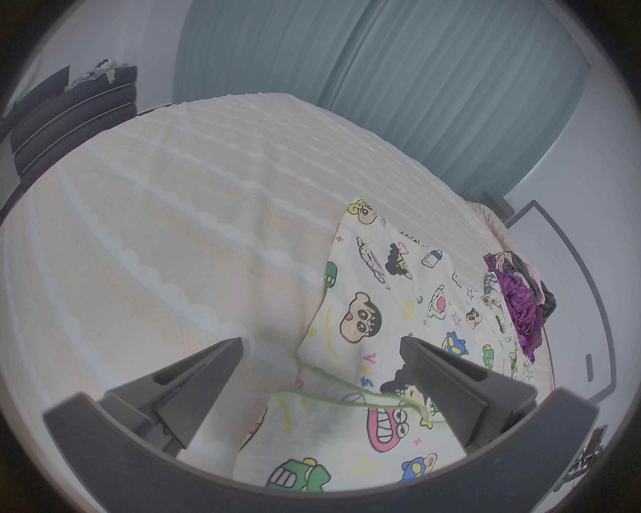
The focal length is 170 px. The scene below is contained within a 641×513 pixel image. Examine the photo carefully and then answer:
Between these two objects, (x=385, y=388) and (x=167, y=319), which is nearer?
(x=167, y=319)

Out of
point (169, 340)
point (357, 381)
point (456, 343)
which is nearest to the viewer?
point (169, 340)

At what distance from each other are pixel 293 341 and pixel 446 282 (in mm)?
241

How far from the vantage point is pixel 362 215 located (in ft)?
0.777

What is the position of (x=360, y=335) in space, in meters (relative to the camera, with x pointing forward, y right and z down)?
(0.140, 0.036, 0.069)

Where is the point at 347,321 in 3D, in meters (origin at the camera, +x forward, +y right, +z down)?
(0.143, 0.024, 0.056)

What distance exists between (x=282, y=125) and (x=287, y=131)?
49mm

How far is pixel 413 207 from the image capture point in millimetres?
374

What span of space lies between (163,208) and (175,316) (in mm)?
114

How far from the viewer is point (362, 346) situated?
0.135m

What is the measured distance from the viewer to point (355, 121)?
1.036m

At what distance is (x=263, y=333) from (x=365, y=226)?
18.2cm

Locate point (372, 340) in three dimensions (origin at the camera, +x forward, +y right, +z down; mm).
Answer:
(141, 47, 75)

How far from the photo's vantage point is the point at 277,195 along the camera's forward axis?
207 millimetres

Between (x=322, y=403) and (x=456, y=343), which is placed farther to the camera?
(x=456, y=343)

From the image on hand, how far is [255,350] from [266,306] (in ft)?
0.112

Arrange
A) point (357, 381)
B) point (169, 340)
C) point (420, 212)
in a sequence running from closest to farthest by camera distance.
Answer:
point (169, 340) < point (357, 381) < point (420, 212)

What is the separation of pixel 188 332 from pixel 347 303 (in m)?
0.130

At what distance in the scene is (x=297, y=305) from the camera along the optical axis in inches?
5.43

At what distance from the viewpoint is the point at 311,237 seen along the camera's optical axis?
7.34 inches

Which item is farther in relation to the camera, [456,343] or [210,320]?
[456,343]

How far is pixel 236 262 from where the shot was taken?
5.42 inches

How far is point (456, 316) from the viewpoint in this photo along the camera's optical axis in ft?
0.688
